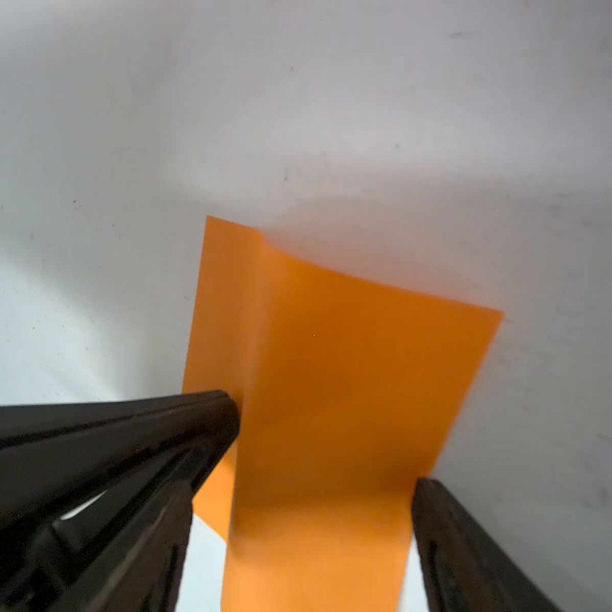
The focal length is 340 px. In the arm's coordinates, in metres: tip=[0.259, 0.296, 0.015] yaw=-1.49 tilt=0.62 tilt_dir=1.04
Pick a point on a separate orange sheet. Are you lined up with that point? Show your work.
Separate orange sheet: at (343, 360)
Going straight down, the gripper lands at: (316, 480)
Error right in the picture ≈ 0.007 m
Error up in the picture ≈ 0.036 m
Picture right, in the arm's axes = (cos(yaw), sin(yaw)) = (cos(-1.49), sin(-1.49)) = (0.081, -0.997)
Picture up, in the arm's axes = (-sin(yaw), cos(yaw)) = (0.997, 0.081)
Move = error right × picture right + error up × picture up = 0.007 × (0.081, -0.997) + 0.036 × (0.997, 0.081) = (0.036, -0.004) m
Target = tip + move = (0.259, 0.296) + (0.036, -0.004) = (0.295, 0.292) m
Distance to move = √(0.036² + (-0.004)²) = 0.036 m
Lined up (within 0.02 m)? 0.036 ≥ 0.02, so no
